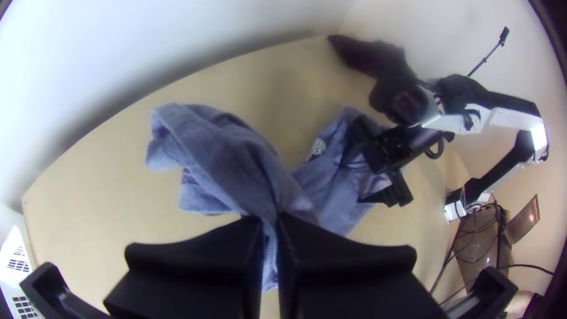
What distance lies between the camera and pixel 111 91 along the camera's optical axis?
427mm

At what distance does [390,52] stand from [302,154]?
51.1 centimetres

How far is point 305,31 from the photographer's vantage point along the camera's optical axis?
77.2cm

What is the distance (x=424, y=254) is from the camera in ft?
1.125

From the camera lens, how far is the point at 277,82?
436 millimetres

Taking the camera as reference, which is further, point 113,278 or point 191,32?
point 191,32

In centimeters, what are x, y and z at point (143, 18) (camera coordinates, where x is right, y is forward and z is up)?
(-30.4, 32.9, 35.2)

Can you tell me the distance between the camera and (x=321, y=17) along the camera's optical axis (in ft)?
2.439

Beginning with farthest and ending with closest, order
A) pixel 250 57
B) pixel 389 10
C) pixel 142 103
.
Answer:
pixel 389 10
pixel 250 57
pixel 142 103

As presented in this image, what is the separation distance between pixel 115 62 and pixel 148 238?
450 millimetres

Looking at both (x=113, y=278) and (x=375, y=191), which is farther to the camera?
(x=375, y=191)

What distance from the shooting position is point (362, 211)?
34.7 cm

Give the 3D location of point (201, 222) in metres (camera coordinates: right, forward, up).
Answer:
(-0.104, 0.294, -0.091)

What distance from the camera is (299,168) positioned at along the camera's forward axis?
353 millimetres

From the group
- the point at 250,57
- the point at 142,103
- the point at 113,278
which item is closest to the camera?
the point at 113,278

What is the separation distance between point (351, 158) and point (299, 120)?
5.11 inches

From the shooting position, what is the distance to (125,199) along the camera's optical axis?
277 millimetres

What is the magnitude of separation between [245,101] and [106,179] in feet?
1.030

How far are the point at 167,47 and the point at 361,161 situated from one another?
570 millimetres

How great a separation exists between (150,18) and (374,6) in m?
0.992

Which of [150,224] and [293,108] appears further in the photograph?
[293,108]

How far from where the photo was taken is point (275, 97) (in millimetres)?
418

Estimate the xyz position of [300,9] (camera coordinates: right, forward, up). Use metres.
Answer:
(0.125, 0.631, 0.607)
